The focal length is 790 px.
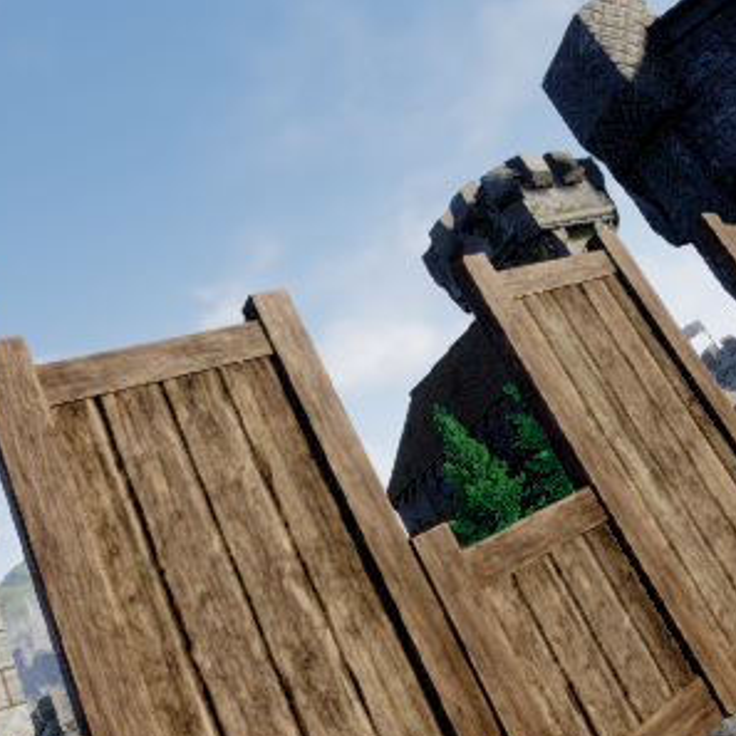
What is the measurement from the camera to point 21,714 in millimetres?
5726

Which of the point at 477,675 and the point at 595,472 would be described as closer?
the point at 477,675

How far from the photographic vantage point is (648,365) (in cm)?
393

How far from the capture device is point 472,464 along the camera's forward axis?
32678 millimetres

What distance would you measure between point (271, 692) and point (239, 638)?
19 centimetres

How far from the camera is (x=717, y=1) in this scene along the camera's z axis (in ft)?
29.8

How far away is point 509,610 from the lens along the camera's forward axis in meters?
2.95

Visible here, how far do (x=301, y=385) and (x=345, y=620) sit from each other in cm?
85

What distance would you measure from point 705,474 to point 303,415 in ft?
6.60

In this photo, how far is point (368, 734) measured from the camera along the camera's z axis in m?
2.57

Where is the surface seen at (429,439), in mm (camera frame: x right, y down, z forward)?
(3874, 3992, 46180)

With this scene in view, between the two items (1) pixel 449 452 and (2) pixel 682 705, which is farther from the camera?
(1) pixel 449 452

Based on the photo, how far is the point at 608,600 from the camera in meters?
3.13

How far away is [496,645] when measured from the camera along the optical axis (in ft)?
9.15

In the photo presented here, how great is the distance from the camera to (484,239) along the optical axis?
37048mm

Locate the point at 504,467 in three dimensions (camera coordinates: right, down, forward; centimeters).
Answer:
(587, 404, 3302)

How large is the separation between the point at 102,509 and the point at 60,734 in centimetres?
8018

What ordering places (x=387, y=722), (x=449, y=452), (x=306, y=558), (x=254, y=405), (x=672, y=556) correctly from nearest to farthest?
(x=387, y=722), (x=306, y=558), (x=254, y=405), (x=672, y=556), (x=449, y=452)

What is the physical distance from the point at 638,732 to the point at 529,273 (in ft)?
6.76

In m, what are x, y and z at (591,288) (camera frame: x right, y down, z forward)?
(1.20, -0.43, 4.07)

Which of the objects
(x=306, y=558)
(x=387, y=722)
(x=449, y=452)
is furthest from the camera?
(x=449, y=452)

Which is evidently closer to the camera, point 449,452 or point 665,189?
point 665,189

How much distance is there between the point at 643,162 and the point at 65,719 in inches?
2983
